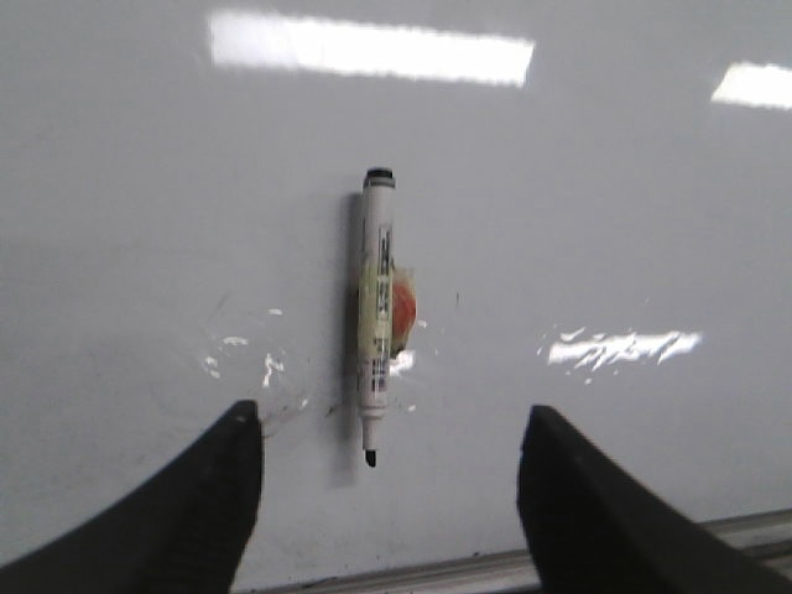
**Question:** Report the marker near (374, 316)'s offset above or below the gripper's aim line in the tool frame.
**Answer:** down by 4.3 centimetres

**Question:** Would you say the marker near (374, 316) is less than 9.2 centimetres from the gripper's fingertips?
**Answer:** no

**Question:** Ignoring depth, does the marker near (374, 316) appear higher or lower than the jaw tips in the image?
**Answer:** higher

